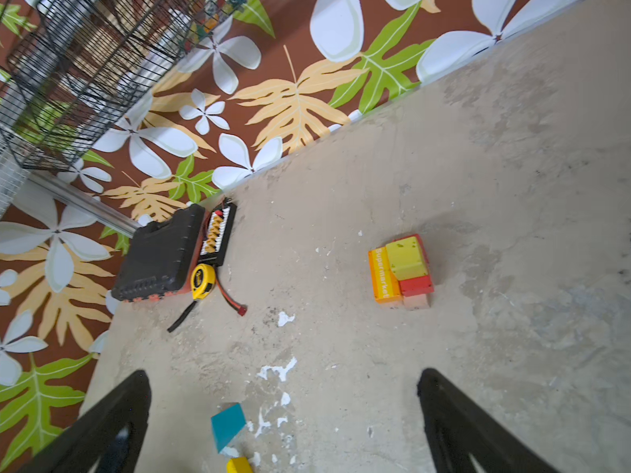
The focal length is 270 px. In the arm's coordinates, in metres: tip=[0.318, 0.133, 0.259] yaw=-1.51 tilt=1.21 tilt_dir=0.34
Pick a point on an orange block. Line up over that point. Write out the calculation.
Orange block: at (386, 286)
Going straight down, the gripper lands at: (431, 425)
Offset right in the image ~ 0.000 m
Offset up in the image ~ 0.115 m
Image right, in the arm's axes = (cos(yaw), sin(yaw)) = (cos(-1.51), sin(-1.51)) = (0.061, -0.998)
Image up, in the arm's axes = (-sin(yaw), cos(yaw)) = (0.998, 0.061)
Move = offset right * image right + offset up * image up = 0.000 * (0.061, -0.998) + 0.115 * (0.998, 0.061) = (0.115, 0.007) m
Goal = tip + move = (0.318, 0.133) + (0.115, 0.007) = (0.433, 0.140) m
Length of the move = sqrt(0.115**2 + 0.007**2) = 0.115 m
Lined up to begin with (within 0.02 m)? 0.115 >= 0.02, so no
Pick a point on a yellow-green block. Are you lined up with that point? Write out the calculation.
Yellow-green block: at (405, 251)
Going straight down, the gripper lands at: (431, 425)
Offset right in the image ~ 0.032 m (as if seen from straight overhead; perspective puts the point's pixel left of the landing spot)
Offset up in the image ~ 0.130 m
Image right, in the arm's axes = (cos(yaw), sin(yaw)) = (cos(-1.51), sin(-1.51)) = (0.061, -0.998)
Image up, in the arm's axes = (-sin(yaw), cos(yaw)) = (0.998, 0.061)
Move = offset right * image right + offset up * image up = 0.032 * (0.061, -0.998) + 0.130 * (0.998, 0.061) = (0.132, -0.024) m
Goal = tip + move = (0.318, 0.133) + (0.132, -0.024) = (0.450, 0.109) m
Length of the move = sqrt(0.132**2 + (-0.024)**2) = 0.134 m
Lined up (within 0.02 m)? 0.134 >= 0.02, so no
